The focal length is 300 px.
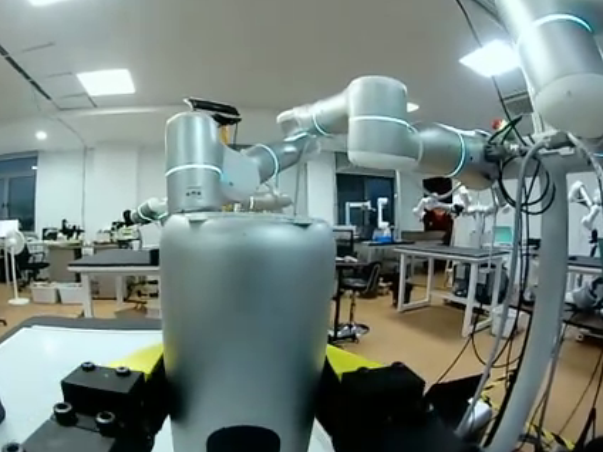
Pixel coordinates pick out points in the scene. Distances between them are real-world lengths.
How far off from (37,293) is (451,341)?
4.68 m

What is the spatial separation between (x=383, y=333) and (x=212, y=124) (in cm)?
270.5

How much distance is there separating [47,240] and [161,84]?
2.88 m

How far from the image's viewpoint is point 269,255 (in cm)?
7.5

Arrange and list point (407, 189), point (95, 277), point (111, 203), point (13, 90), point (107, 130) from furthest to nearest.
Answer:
point (407, 189)
point (111, 203)
point (107, 130)
point (95, 277)
point (13, 90)

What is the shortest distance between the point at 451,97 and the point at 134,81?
12.803 ft

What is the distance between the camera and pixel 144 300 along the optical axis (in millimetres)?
3218

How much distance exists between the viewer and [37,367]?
12.89 inches

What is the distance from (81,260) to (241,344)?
201.0 cm

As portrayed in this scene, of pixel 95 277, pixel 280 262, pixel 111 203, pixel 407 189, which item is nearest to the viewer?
pixel 280 262

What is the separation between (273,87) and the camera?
3330mm

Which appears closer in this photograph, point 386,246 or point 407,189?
point 386,246

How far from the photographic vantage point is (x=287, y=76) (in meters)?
3.06

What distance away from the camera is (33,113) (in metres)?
2.61

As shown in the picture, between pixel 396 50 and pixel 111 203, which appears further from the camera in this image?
pixel 111 203

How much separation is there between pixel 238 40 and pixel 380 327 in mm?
3031

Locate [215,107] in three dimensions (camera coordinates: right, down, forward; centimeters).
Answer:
(-47.0, -68.8, 157.8)

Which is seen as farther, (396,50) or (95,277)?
(95,277)

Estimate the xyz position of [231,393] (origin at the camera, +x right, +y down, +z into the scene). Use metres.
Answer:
(-0.018, 0.047, 0.073)

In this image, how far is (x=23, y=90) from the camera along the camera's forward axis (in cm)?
200.4

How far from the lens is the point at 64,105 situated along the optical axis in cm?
274.4

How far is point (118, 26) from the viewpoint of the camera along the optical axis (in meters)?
1.66

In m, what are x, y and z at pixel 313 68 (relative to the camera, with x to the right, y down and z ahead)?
(0.187, -1.666, 2.901)
